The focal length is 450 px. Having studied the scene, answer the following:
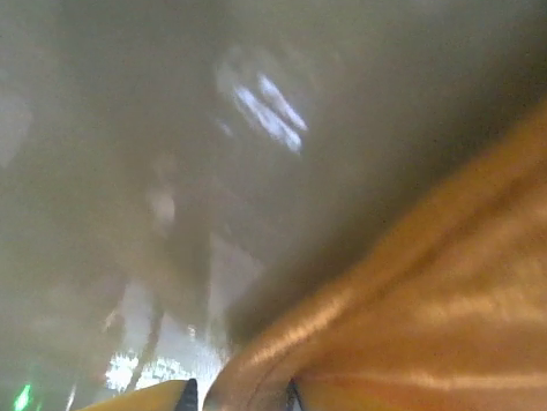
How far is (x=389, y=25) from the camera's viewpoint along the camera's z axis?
1.51 inches

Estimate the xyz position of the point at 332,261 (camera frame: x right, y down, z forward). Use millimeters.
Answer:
(8, 8, 63)

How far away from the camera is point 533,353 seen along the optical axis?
0.263 feet

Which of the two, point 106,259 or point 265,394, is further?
point 265,394

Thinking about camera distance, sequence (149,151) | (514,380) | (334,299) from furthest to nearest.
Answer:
1. (514,380)
2. (334,299)
3. (149,151)

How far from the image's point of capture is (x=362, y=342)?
0.257ft

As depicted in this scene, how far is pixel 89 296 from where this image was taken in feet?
0.240

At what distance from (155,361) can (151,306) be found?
0.026 metres

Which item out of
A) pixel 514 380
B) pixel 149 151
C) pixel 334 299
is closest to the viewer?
pixel 149 151

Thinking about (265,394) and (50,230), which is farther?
(265,394)

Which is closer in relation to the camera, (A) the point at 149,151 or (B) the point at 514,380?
(A) the point at 149,151

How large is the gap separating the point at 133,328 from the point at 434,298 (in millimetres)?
53

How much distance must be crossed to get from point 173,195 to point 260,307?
0.095ft

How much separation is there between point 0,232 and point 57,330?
3.2 centimetres

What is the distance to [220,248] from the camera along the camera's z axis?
0.203ft

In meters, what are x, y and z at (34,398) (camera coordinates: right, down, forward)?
(-0.068, 0.055, 0.119)

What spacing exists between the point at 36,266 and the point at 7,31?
40 mm

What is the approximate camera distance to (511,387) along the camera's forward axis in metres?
0.091

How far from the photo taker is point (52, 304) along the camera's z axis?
7.6 cm

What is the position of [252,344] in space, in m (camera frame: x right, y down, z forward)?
(-0.004, 0.026, 0.082)

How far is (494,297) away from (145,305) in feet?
0.179

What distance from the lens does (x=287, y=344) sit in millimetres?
77

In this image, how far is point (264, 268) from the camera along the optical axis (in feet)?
0.213
